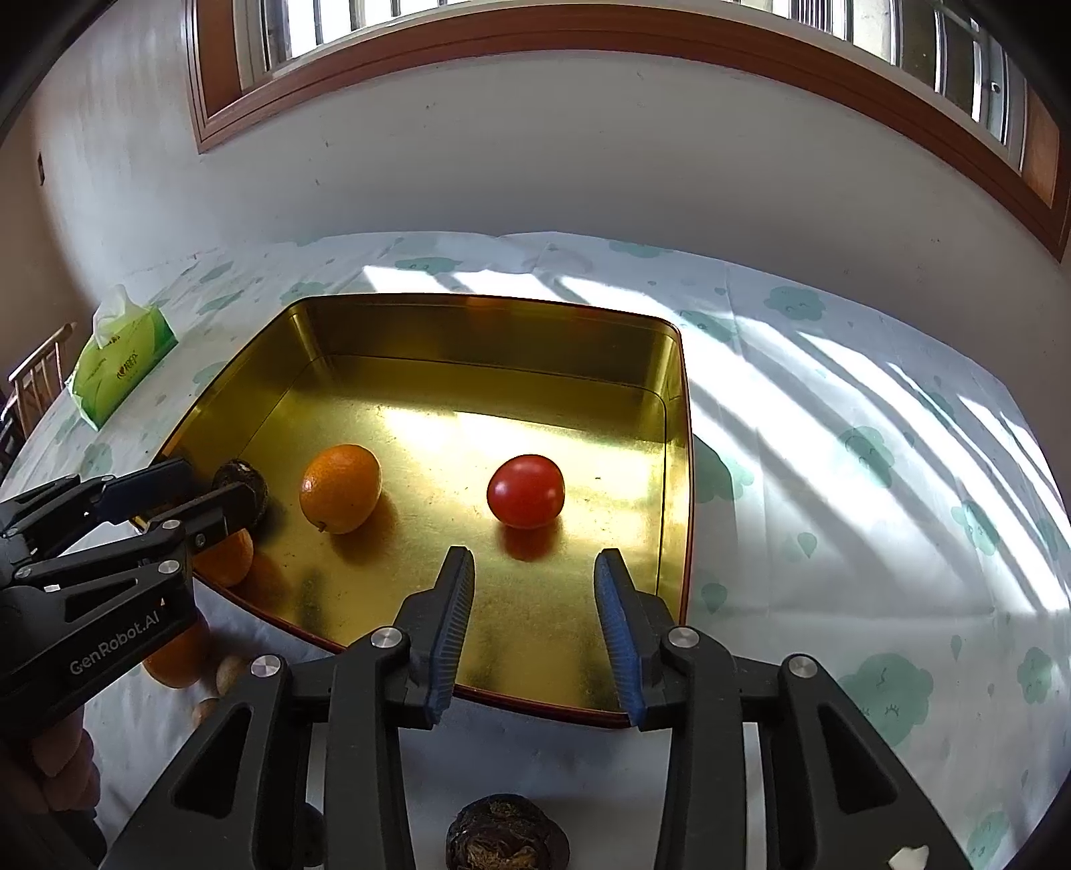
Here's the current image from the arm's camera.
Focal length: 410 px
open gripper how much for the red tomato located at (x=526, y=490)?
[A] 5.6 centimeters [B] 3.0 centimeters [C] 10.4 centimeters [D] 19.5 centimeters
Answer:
B
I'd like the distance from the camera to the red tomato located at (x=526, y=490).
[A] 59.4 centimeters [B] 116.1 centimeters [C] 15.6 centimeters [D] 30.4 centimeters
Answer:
C
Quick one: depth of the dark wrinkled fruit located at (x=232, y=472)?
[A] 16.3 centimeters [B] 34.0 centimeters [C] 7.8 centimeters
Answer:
A
